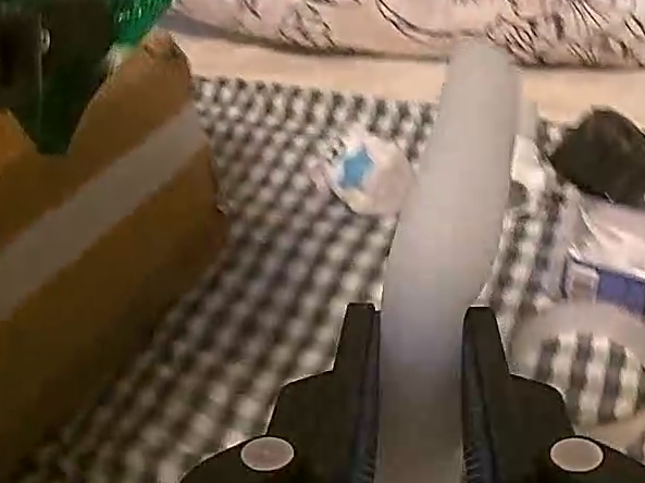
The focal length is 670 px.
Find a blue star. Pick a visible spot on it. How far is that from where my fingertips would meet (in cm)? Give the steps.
Where the fingertips would meet: pixel (423, 337), depth ≈ 12.9 cm
Blue star: pixel (360, 168), depth ≈ 43.0 cm
Forward = object depth − fingertip depth = 43.0 − 12.9 = 30.1 cm
Right of the fingertips ≈ -3.8 cm
Down from the fingertips ≈ -2.6 cm
Total distance = √(forward² + right² + down²) = √(30.1² + (-3.8)² + (-2.6)²) = 30.5 cm
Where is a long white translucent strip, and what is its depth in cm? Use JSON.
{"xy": [442, 249], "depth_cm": 13.1}
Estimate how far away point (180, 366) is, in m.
0.35
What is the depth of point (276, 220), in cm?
45.0
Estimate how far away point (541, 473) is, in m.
0.08
